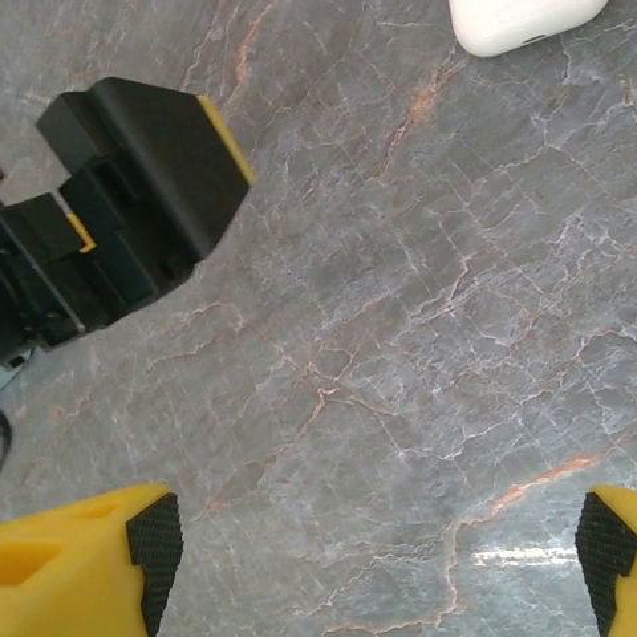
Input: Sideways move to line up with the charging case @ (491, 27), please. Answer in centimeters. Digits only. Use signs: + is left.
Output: -4.3
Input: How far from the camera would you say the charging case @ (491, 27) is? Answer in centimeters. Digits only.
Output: 19.4
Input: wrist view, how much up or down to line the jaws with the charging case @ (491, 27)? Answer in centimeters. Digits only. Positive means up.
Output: +8.5
